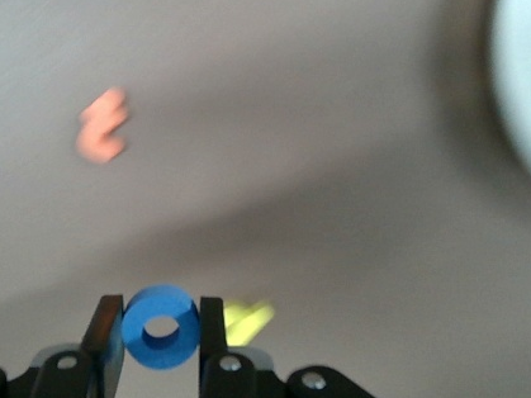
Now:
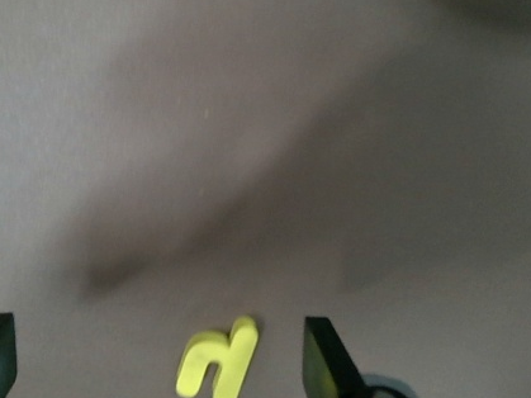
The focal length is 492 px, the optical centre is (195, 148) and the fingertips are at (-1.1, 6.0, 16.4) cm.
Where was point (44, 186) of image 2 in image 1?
[172, 152]
